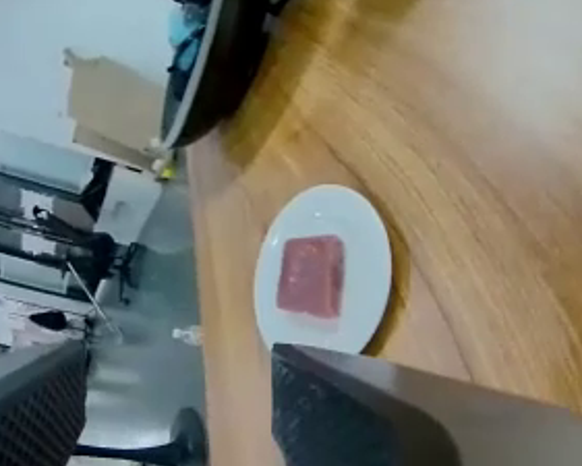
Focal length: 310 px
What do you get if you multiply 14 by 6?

Multiplying 14 by 6 gives 84.

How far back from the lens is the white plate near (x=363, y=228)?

About 9.7 inches.

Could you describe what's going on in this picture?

The view is tipped sideways and looks over a wooden tabletop holding a white plate with a reddish-pink slab on it, next to part of a dark, round-edged container. Parts of a gripper poke in along the bottom edge. Behind the table is a room with a grey floor, some cardboard and a dark office-style chair.

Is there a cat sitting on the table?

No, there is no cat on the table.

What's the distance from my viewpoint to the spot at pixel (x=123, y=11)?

About 80.8 inches.

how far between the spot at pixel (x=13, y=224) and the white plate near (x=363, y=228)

About 197.1 inches.

